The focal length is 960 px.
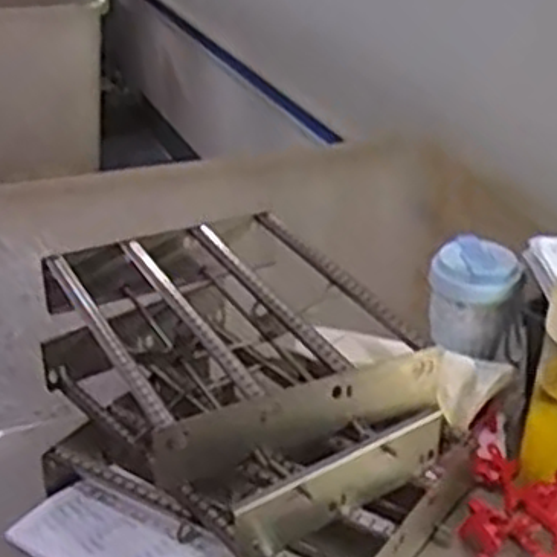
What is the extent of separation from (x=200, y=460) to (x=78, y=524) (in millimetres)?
163

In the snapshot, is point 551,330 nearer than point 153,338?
Yes

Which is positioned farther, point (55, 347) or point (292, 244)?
point (292, 244)

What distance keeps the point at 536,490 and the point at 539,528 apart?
3.8 centimetres

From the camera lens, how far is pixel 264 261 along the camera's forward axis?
1003mm

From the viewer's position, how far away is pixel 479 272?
0.977 m

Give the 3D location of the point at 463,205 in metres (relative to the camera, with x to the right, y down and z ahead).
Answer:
(0.373, -0.145, 2.001)

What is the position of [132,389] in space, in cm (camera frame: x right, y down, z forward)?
(-13.9, 10.6, 90.1)

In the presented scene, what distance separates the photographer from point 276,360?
86.5 centimetres

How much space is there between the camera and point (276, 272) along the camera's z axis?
1.009 m

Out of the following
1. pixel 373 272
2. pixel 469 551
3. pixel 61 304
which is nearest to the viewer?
pixel 469 551

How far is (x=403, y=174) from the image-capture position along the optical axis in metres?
1.935

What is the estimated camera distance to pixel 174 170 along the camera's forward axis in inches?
71.98

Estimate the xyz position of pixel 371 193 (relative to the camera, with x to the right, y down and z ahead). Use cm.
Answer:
(18.2, -16.6, 194.3)

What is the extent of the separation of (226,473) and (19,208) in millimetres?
1031

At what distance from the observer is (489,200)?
199.7cm

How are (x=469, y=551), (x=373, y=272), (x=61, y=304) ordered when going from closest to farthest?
(x=469, y=551) < (x=61, y=304) < (x=373, y=272)

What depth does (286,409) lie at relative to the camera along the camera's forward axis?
0.725 m

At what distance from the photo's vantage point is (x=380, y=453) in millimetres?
753

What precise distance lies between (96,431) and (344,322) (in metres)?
0.251

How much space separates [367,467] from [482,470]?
0.184 metres

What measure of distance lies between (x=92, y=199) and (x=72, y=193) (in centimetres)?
3.8

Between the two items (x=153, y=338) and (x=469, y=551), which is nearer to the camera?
(x=469, y=551)
